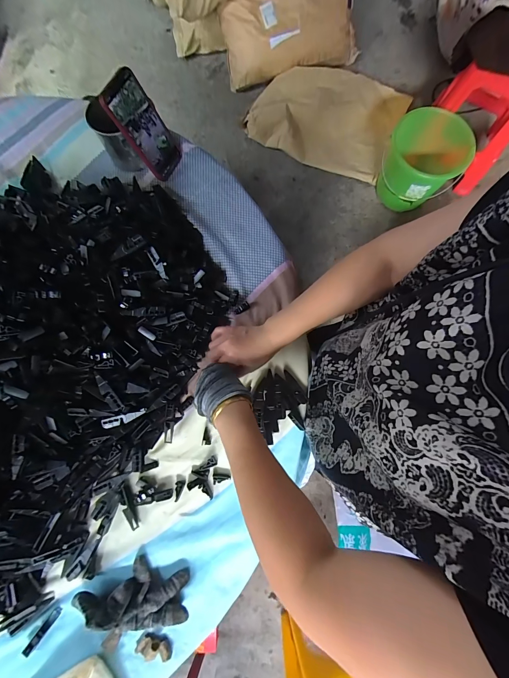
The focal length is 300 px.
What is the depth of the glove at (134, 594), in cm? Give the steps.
Opposite edges: (71, 600), (188, 583)
Physical span parallel to the image plane: about 17.3 cm
Apparent span = sqrt((188 - 71)^2 + (600 - 583)^2) = 118 px
Distance from the camera = focal length * physical span / apparent span = 300 * 17.3 / 118 = 44.0 cm
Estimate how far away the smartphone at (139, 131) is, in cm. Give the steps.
Opposite edges: (111, 80), (170, 175)
Physical span parallel to the image plane: about 19.9 cm
Apparent span = sqrt((170 - 111)^2 + (175 - 80)^2) = 112 px
Distance from the camera = focal length * physical span / apparent span = 300 * 19.9 / 112 = 53.3 cm
